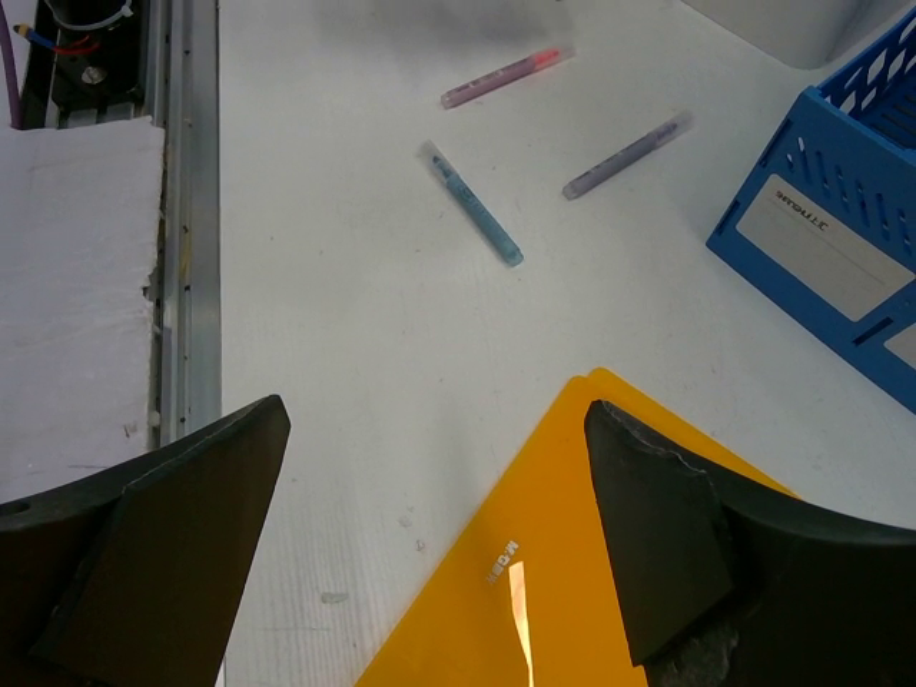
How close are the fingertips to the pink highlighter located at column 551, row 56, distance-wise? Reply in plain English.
Distance is 406 millimeters.

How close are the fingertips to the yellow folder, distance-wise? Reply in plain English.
Distance is 181 millimeters.

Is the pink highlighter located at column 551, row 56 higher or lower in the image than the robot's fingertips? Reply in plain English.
In the image, the pink highlighter located at column 551, row 56 appears higher than the robot's fingertips.

